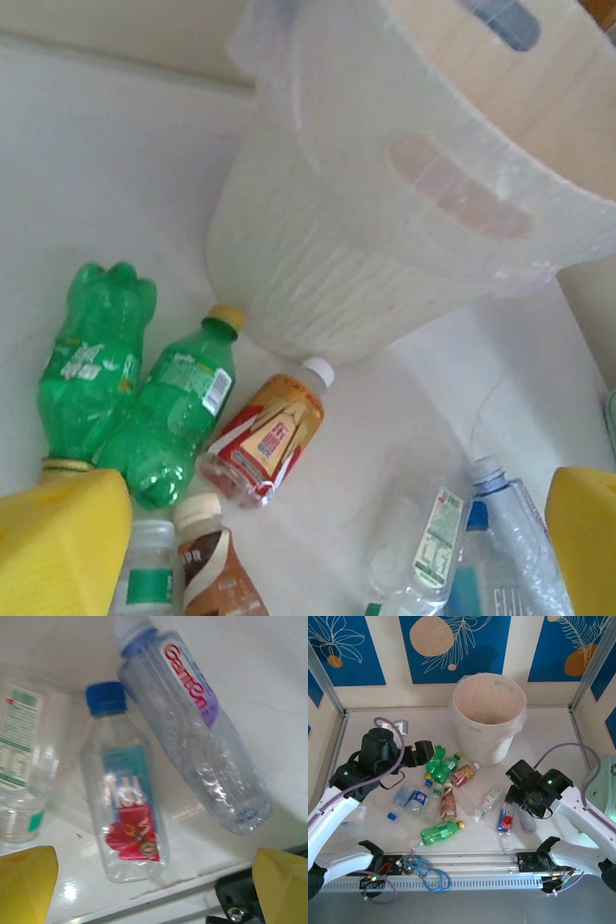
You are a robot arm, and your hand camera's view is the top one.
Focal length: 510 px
side shift to align with the green bottles at column 98, row 353	Left by 156 millimetres.
forward distance from fingertips along the tool axis to the green bottles at column 98, row 353	215 millimetres.
